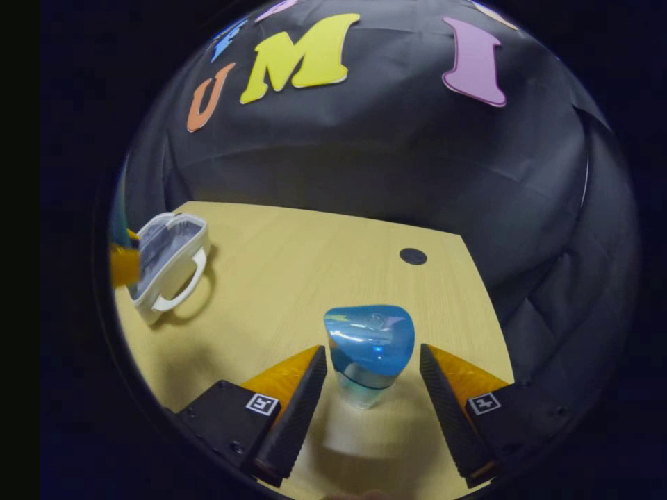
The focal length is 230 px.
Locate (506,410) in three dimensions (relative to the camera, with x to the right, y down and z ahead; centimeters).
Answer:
(6.1, 6.7, 4.4)

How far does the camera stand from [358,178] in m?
0.587

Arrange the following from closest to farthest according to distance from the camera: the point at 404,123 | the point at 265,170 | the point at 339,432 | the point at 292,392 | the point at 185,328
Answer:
the point at 292,392 → the point at 339,432 → the point at 185,328 → the point at 404,123 → the point at 265,170

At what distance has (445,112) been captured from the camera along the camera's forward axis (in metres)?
0.418

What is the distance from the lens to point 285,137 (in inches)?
22.09

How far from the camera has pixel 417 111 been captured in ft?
1.444

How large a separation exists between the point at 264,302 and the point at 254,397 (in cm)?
27.7

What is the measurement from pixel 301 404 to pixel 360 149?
60.1 centimetres

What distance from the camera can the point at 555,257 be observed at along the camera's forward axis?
512mm

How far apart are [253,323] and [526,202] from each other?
2.400 feet

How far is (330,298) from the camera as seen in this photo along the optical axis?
34.1 centimetres

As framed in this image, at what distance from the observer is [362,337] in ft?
0.339

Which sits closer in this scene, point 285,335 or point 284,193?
point 285,335

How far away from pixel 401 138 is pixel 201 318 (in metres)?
0.605

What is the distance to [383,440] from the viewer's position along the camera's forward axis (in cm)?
14.8

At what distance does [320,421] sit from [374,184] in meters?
0.589

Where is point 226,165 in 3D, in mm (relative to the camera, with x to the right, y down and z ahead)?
(-363, -318, 646)

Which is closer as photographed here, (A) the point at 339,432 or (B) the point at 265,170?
(A) the point at 339,432

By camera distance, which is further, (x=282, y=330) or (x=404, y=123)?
(x=404, y=123)

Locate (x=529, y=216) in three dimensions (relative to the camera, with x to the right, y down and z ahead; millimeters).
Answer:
(560, -133, 482)

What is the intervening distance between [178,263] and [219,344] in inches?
6.64

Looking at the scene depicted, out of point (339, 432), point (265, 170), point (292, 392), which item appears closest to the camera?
point (292, 392)

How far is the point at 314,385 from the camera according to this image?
11.0 cm
